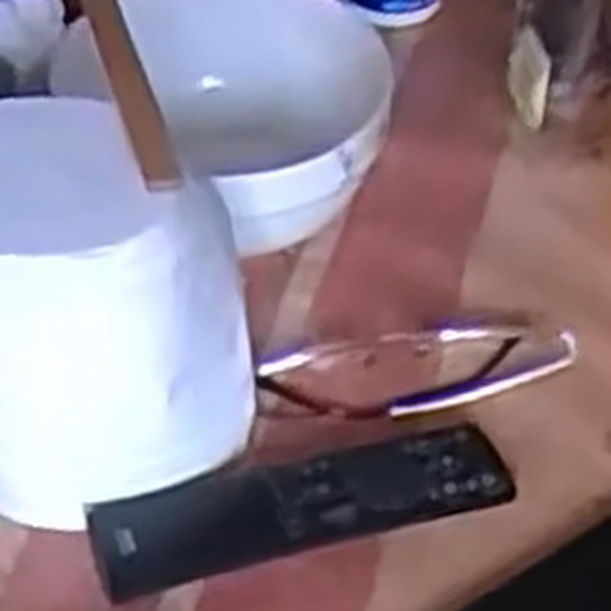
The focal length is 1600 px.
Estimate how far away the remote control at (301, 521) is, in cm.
55.3
